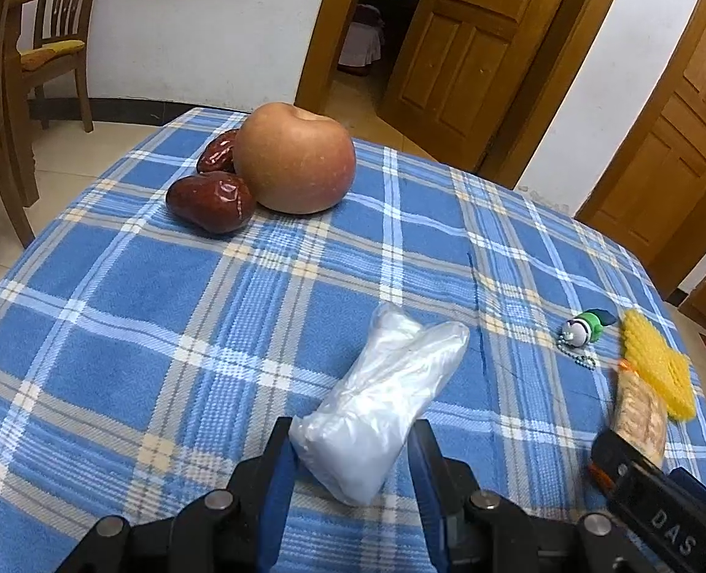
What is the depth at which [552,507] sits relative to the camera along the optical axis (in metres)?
0.134

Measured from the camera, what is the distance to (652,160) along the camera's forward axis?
4.663ft

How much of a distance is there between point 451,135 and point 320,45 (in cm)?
84.0

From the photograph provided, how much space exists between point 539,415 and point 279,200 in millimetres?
186

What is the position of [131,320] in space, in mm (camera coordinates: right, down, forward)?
(-100, 13, 149)

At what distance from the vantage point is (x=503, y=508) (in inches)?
2.59

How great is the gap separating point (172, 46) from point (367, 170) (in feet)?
4.812

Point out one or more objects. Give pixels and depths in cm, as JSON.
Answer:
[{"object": "apple", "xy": [295, 158], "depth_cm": 19.6}, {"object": "table", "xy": [117, 307], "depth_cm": 15.1}]

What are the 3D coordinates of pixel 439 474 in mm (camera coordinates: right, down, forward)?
(21, 44, 80)

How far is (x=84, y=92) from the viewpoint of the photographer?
1.173 meters

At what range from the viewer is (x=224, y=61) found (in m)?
1.250

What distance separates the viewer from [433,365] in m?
0.118

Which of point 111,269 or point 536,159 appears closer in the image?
point 111,269

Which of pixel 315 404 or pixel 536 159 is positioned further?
pixel 536 159

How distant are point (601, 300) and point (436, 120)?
1.798 m

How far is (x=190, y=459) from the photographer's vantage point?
0.116 m

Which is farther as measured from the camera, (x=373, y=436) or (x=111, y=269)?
(x=111, y=269)

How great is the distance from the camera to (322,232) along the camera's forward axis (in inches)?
8.89
